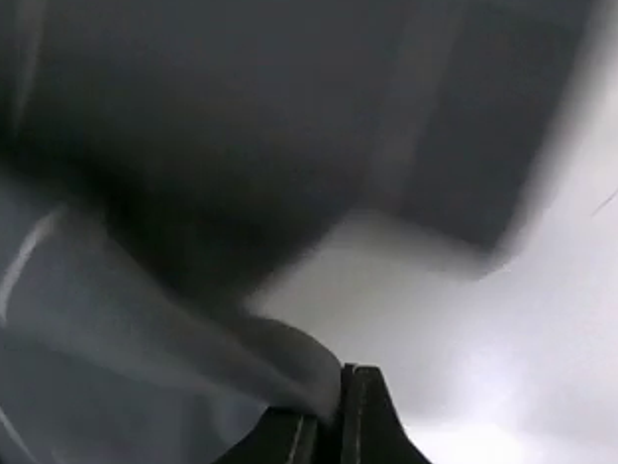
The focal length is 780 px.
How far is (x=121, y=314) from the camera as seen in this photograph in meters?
0.169

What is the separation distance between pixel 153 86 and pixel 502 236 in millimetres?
112

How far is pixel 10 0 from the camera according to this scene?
218 mm

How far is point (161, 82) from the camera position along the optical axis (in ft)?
0.732

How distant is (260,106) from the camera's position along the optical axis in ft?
0.738

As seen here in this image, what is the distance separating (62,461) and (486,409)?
0.137 m

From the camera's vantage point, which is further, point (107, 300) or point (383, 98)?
point (383, 98)

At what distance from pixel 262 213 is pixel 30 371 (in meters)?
0.081

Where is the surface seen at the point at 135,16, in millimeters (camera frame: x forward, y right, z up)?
(218, -46, 58)

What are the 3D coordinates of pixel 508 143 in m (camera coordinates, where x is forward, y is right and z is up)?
(0.229, 0.059, 0.026)

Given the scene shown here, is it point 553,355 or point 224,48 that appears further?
point 553,355

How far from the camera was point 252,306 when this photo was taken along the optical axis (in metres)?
0.244

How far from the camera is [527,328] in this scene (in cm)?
24.8

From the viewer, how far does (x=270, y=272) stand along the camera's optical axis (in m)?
0.241

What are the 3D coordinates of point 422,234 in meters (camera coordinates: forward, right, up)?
(0.238, 0.035, -0.001)

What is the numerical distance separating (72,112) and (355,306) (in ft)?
0.330

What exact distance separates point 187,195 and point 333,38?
6.2 cm

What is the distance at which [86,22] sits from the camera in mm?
219

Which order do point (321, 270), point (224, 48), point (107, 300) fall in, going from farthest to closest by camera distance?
1. point (321, 270)
2. point (224, 48)
3. point (107, 300)

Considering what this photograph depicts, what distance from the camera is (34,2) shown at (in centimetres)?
21.8

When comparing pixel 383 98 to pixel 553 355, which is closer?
pixel 383 98

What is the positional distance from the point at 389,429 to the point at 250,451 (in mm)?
20

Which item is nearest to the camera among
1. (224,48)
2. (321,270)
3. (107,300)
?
(107,300)
